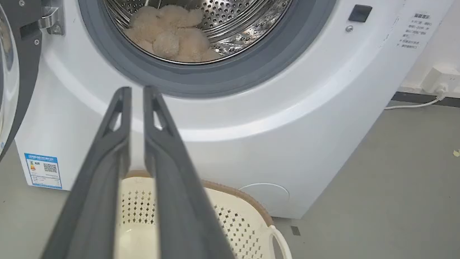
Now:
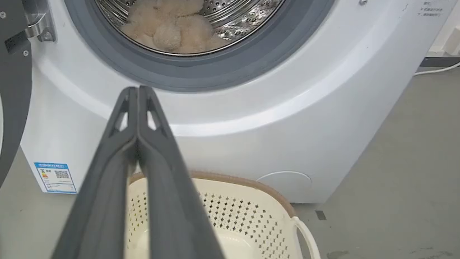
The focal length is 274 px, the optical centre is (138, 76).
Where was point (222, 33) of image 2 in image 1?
[217, 49]
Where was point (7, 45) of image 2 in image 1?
[21, 32]
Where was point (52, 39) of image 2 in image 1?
[61, 33]
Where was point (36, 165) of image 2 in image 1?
[26, 156]
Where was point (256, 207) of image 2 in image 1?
[235, 216]
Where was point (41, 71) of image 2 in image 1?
[46, 62]
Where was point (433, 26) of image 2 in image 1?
[409, 57]
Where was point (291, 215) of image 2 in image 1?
[268, 224]
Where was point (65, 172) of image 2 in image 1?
[53, 166]
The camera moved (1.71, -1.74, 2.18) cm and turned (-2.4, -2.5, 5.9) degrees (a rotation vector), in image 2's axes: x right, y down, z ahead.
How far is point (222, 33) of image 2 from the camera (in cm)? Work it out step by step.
Same point in image 1: (217, 49)
Lens distortion: small
With the camera's turn undone = (217, 49) rotated by (2.4, 2.5, -5.9) degrees = (227, 28)
Disparity in x = 227 - 222 = 5 px, too small to triangulate
Depth ≈ 61.3 cm
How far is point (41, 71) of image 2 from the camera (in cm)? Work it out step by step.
Same point in image 1: (46, 62)
Lens distortion: small
With the camera's turn undone = (46, 62) rotated by (2.4, 2.5, -5.9) degrees = (57, 60)
Disparity in x = 57 - 41 = 16 px
Pixels from centre = 57 - 138 = -81 px
Depth = (focal length * move right - pixels from centre * move ahead) / disparity = (274 * 1.71 - (-81) * 2.18) / 16 = (468.54 - (-176.58)) / 16 = 645.12 / 16 = 40.3 cm
